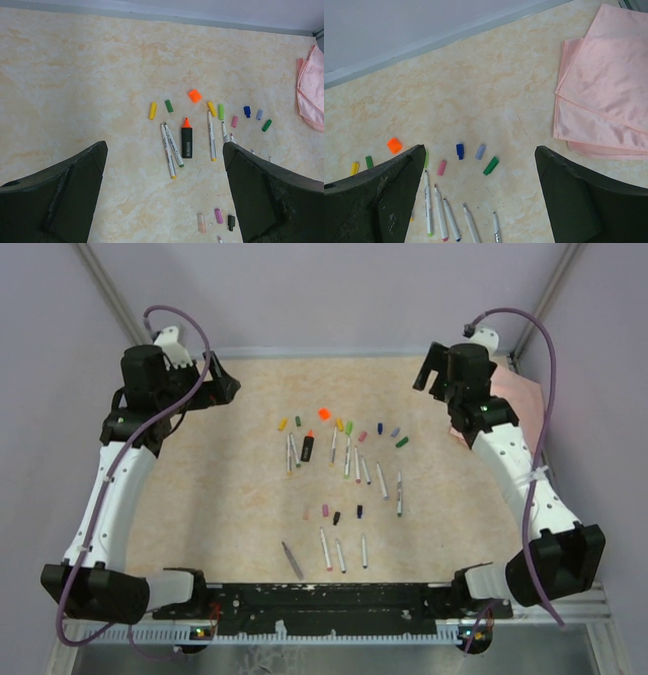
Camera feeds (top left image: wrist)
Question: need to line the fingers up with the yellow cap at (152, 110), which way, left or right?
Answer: Left

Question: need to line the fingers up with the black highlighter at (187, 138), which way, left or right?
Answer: Right

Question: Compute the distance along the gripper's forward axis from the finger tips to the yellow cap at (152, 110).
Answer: Approx. 239 mm

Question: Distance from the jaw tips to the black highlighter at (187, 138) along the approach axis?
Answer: Approx. 192 mm

